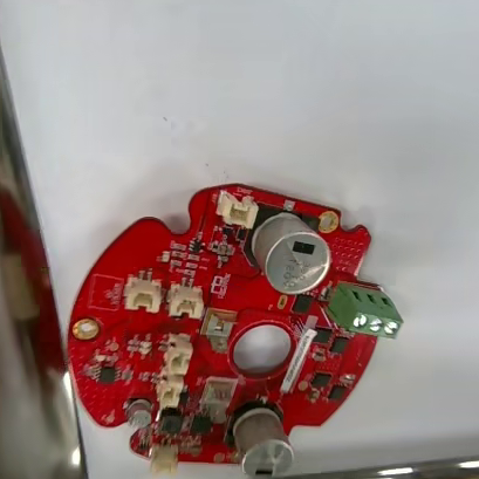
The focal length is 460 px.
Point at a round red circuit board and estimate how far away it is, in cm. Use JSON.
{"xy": [194, 328], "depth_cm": 12.7}
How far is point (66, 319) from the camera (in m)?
0.133
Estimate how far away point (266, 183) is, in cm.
12.2
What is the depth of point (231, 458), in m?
0.153
